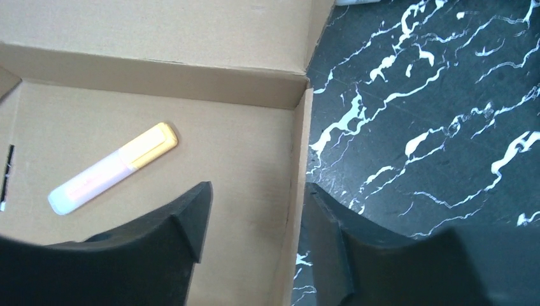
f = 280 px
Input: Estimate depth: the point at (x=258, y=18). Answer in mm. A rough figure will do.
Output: ~194 mm.
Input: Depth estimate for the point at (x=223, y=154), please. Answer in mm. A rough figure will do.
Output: ~239 mm.
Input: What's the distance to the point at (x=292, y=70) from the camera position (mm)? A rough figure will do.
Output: ~180 mm.
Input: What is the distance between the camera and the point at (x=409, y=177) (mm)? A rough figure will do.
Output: ~233 mm.
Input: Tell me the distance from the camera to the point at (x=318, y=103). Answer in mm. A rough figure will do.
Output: ~240 mm.
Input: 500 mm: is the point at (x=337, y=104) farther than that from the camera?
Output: No.
